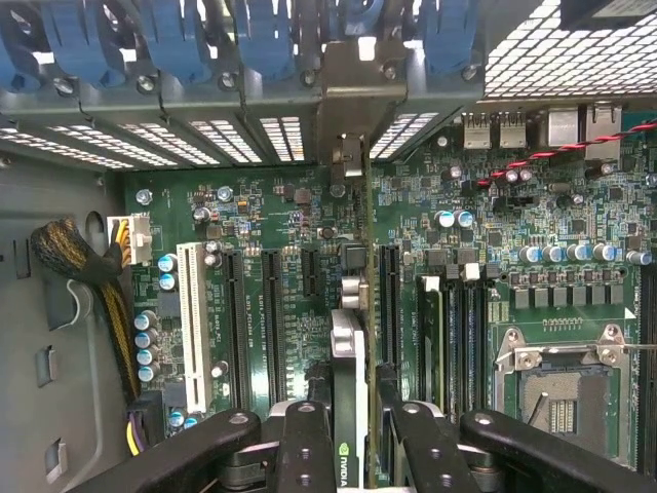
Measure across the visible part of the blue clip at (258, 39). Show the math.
True span ≈ 1.1 cm
Edge pixels: (238, 42), (290, 35)
Apparent span = √((290 − 238)² + (42 − 35)²) = 52 px
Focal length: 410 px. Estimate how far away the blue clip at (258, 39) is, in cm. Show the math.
Depth = focal length × true span / apparent span = 410 × 1.1 / 52 = 8.7 cm
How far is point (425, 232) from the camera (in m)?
0.213
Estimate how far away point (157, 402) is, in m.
0.209
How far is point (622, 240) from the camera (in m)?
0.217
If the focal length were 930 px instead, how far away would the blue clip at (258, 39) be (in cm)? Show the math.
Depth = focal length × true span / apparent span = 930 × 1.1 / 52 = 19.7 cm
